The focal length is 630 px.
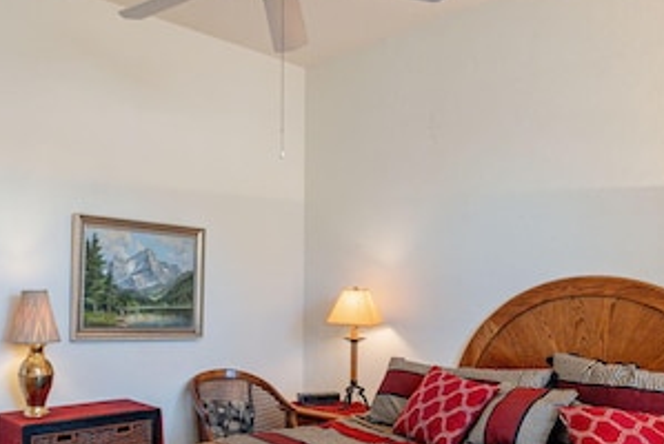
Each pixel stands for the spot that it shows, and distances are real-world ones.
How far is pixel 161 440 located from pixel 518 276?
2198 mm

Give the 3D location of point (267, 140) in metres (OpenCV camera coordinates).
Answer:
(-0.49, -0.57, 4.62)

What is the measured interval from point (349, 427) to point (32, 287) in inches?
72.7

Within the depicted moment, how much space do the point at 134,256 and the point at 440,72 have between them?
2.17 meters

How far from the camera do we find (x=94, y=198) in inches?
138

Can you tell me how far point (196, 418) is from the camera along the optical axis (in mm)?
3899

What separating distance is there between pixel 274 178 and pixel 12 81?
1955 millimetres

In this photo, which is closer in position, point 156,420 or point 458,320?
point 156,420

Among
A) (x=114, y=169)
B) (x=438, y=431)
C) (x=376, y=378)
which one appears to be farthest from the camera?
(x=376, y=378)

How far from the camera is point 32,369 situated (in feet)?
9.63

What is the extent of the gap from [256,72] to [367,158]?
1.00 meters

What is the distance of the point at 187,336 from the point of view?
3.94 meters

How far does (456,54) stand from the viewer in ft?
13.4

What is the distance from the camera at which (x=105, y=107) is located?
3.61 m

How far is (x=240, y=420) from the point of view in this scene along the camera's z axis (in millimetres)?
3808

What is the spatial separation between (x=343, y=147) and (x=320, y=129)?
262 millimetres

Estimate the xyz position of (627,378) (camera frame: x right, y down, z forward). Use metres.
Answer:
(1.26, 0.71, 3.00)

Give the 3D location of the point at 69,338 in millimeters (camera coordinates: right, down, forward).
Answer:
(-1479, 652, 3315)

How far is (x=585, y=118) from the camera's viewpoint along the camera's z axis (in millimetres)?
3623

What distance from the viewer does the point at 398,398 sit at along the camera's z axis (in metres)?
3.41

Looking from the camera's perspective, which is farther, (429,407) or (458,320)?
(458,320)

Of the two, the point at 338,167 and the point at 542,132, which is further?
the point at 338,167

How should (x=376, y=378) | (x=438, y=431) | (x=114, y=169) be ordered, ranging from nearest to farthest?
(x=438, y=431), (x=114, y=169), (x=376, y=378)
